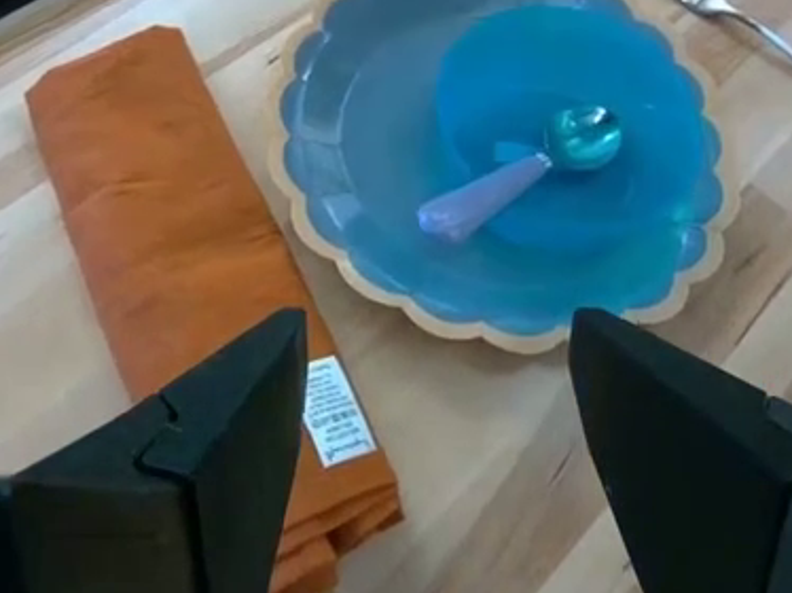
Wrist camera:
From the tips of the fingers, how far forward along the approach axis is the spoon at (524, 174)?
222 mm.

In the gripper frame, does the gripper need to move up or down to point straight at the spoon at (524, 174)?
Down.

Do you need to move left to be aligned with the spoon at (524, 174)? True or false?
False.

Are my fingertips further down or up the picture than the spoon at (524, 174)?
Down.

